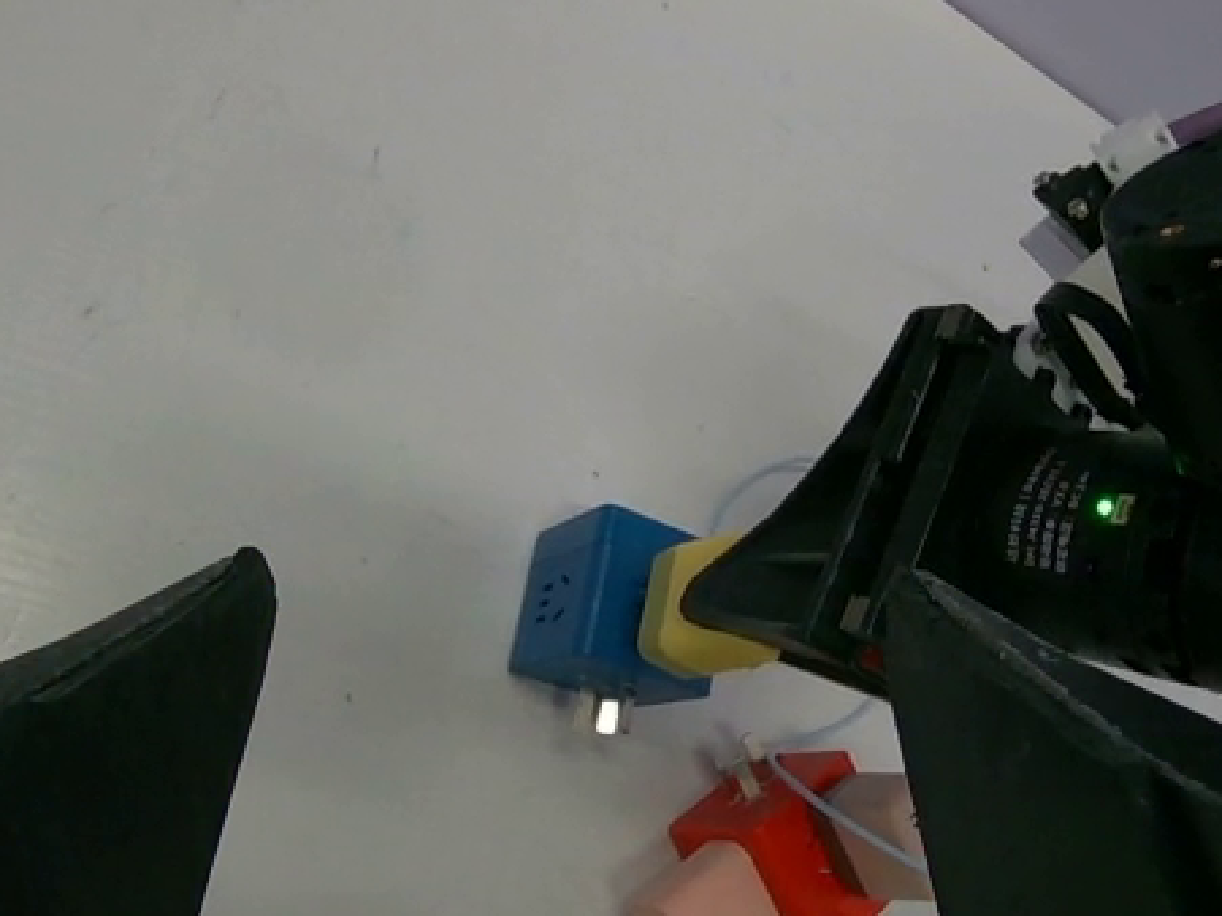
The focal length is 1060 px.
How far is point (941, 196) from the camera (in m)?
0.65
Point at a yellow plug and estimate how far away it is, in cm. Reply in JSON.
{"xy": [681, 646], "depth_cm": 34.5}
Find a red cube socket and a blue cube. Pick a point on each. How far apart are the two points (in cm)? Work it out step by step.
Red cube socket: at (825, 914), depth ≈ 39.3 cm
Blue cube: at (583, 602), depth ≈ 37.9 cm
Difference across the image ≈ 14.8 cm
Depth difference = 39.3 - 37.9 = 1.4 cm
Distance = sqrt(difference across the image^2 + depth difference^2) = sqrt(14.8^2 + 1.4^2) = 14.9 cm
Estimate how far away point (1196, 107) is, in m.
0.77
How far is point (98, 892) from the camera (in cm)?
10.1
